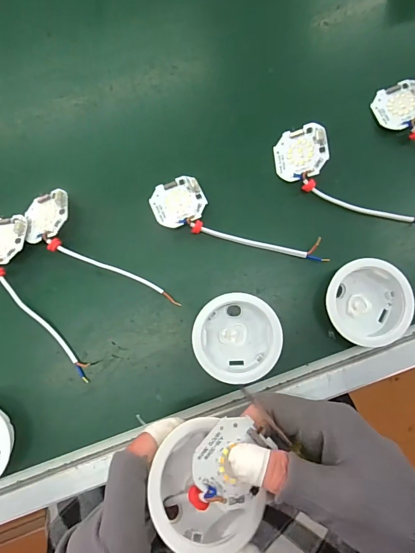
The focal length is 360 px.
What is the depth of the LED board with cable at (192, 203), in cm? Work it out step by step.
Edges: (148, 199), (321, 239)
Real span ≈ 16.2 cm
Apparent span = √((321 - 148)² + (239 - 199)²) = 178 px
Depth = focal length × real span / apparent span = 360 × 16.2 / 178 = 32.8 cm
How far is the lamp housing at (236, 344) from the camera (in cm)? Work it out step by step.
Edges: (236, 292), (236, 385)
Real span ≈ 7.9 cm
Apparent span = 385 - 292 = 93 px
Depth = focal length × real span / apparent span = 360 × 7.9 / 93 = 30.6 cm
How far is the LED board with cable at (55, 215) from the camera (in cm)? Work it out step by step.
Edges: (56, 189), (177, 306)
Real span ≈ 14.9 cm
Apparent span = √((177 - 56)² + (306 - 189)²) = 168 px
Depth = focal length × real span / apparent span = 360 × 14.9 / 168 = 31.9 cm
